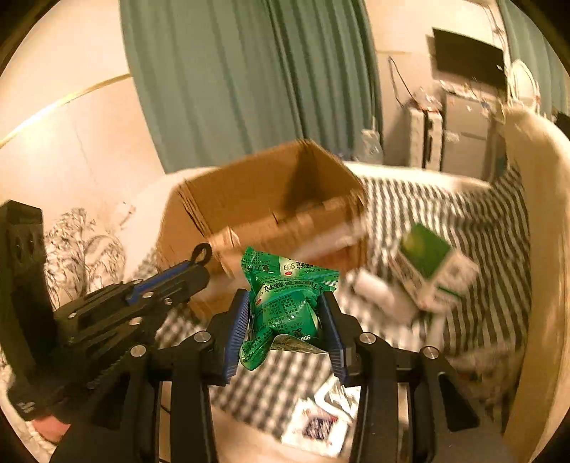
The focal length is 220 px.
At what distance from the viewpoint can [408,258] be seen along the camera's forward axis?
250mm

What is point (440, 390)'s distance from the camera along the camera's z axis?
4.2cm

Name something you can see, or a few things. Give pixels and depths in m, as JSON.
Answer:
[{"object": "green-and-white carton", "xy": [428, 264], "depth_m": 0.216}, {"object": "crumpled green packet", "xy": [285, 306], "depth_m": 0.103}]

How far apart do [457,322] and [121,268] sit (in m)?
0.69

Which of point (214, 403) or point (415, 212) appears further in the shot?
point (415, 212)

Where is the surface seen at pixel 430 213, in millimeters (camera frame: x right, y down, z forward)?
(291, -49, 367)

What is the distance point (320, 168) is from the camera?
1.273ft

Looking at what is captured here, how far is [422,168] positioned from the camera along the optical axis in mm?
1437

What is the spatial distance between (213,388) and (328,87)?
2230 mm

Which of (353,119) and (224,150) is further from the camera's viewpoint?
(353,119)

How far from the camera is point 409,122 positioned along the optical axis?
1.32 meters

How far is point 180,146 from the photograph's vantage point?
34.05 inches

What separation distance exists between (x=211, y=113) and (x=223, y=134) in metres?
0.14

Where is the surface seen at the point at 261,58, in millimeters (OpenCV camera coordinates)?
(-192, -1507, 1387)

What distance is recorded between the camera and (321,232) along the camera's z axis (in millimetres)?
248

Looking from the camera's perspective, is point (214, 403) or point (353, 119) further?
point (353, 119)

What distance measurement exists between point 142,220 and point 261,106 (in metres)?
1.36

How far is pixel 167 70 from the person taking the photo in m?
0.68
